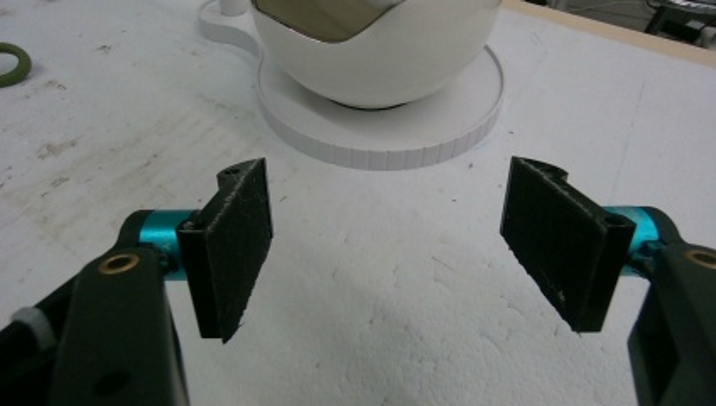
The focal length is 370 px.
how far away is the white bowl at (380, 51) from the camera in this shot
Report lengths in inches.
6.4

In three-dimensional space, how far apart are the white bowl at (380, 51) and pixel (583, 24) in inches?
10.3

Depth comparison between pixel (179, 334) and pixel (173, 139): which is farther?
pixel (173, 139)

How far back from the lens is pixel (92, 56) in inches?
11.1

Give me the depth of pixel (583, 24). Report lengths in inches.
12.6

